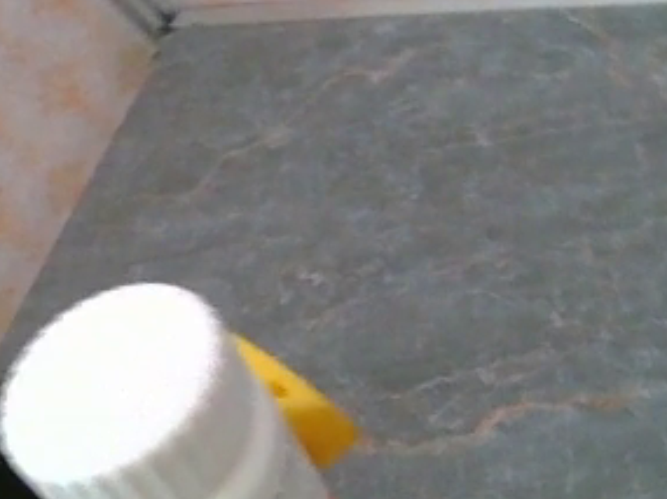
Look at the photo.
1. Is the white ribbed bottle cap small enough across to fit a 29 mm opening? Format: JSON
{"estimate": false}
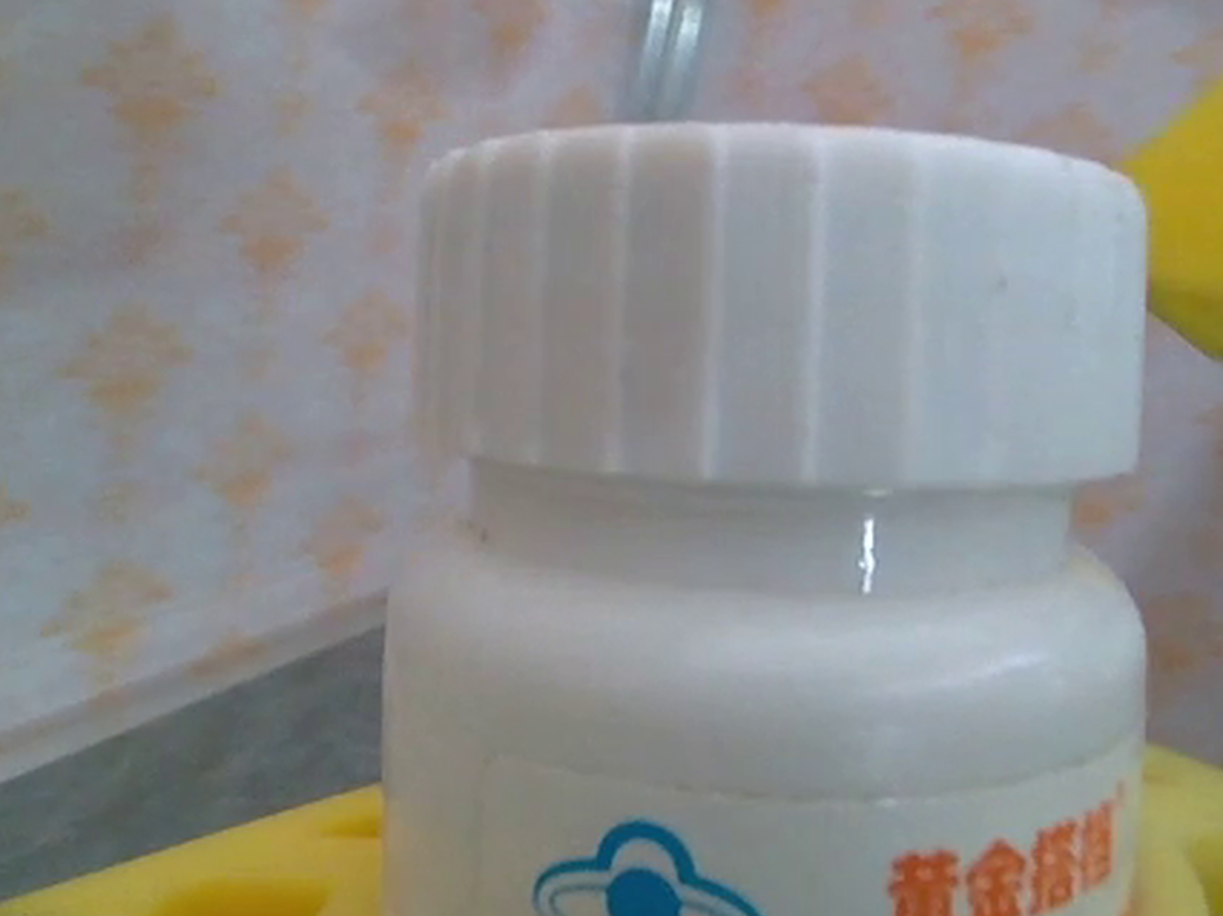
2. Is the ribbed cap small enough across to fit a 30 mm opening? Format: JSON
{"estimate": true}
